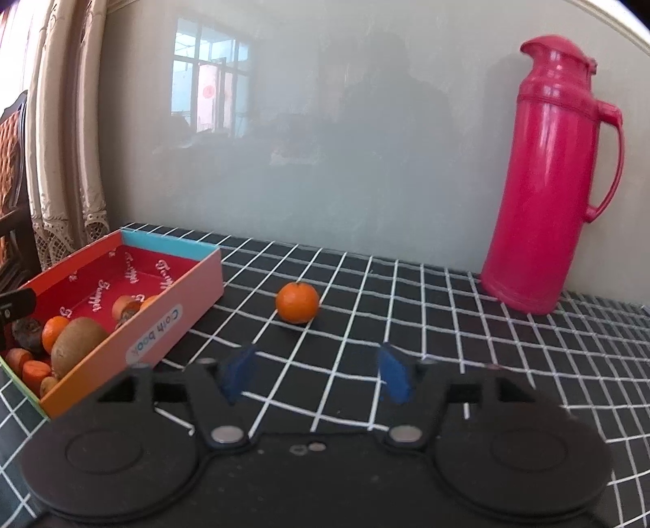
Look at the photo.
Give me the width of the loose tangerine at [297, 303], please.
43 mm
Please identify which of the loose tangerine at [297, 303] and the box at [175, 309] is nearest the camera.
the box
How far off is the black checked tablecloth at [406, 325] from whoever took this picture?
313 mm
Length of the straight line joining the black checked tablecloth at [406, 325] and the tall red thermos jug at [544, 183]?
252 mm
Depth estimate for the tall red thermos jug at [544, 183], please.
285 mm
